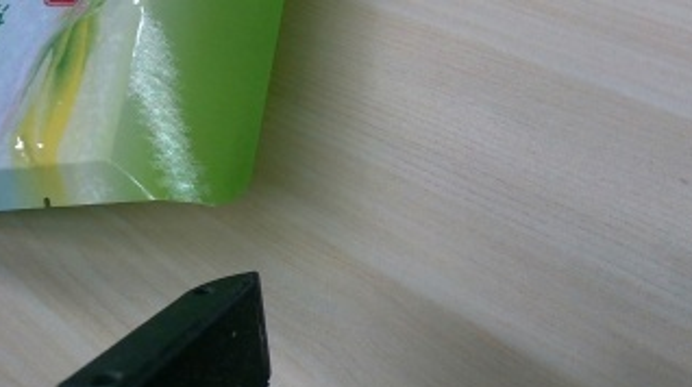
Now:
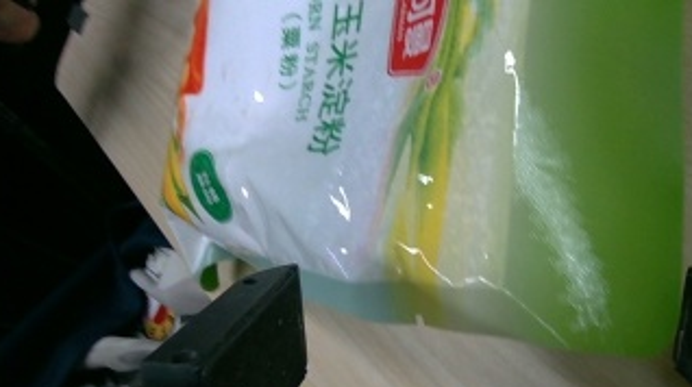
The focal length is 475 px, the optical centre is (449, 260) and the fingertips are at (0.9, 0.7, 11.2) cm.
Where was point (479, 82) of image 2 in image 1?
[113, 10]
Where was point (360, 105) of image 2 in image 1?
[14, 27]
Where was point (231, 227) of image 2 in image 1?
out of view
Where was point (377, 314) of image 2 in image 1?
[6, 202]
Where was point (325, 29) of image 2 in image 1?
out of view
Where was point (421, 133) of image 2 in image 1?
[62, 49]
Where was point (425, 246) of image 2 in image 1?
[50, 135]
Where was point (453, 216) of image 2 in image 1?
[79, 110]
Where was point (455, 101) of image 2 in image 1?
[93, 23]
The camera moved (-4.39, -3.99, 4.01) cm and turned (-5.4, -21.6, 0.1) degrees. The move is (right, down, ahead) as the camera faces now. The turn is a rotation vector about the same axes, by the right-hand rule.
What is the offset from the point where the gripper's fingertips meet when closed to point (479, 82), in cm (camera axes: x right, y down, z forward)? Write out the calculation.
Match in image 1: (113, 10)
Lens distortion: small
With the camera's turn undone = (113, 10) rotated by (5.4, 21.6, -0.1) degrees = (324, -2)
Disparity in x = 324 - 479 = -155 px
Pixels from centre = 324 - 449 = -125 px
Depth = (focal length * move right - pixels from centre * move ahead) / disparity = (475 * (-4.39) - (-125) * 4.01) / (-155) = (-2085.25 - (-501.25)) / (-155) = -1584 / (-155) = 10.2 cm
Right of the camera = (x - centre x) * depth / focal length = (479 - 449) * 10.2 / 475 = 0.6 cm
Down from the camera = (y - centre y) * depth / focal length = (82 - 260) * 10.2 / 475 = -3.8 cm
Offset = (right, down, depth) - fingertips = (0.6, -3.8, 10.2) - (0.9, 0.7, 11.2) = (-0.3, -4.5, -1.0) cm
Between the fingers? no
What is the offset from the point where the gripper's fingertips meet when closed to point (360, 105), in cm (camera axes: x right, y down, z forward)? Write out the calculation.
Match in image 1: (14, 27)
Lens distortion: small
With the camera's turn undone = (14, 27) rotated by (5.4, 21.6, -0.1) degrees = (256, 28)
Disparity in x = 256 - 360 = -104 px
Pixels from centre = 256 - 449 = -193 px
Depth = (focal length * move right - pixels from centre * move ahead) / disparity = (475 * (-4.39) - (-193) * 4.01) / (-104) = (-2085.25 - (-773.93)) / (-104) = -1311.32 / (-104) = 12.6 cm
Right of the camera = (x - centre x) * depth / focal length = (360 - 449) * 12.6 / 475 = -2.4 cm
Down from the camera = (y - centre y) * depth / focal length = (105 - 260) * 12.6 / 475 = -4.1 cm
Offset = (right, down, depth) - fingertips = (-2.4, -4.1, 12.6) - (0.9, 0.7, 11.2) = (-3.3, -4.8, 1.4) cm
Between the fingers? no
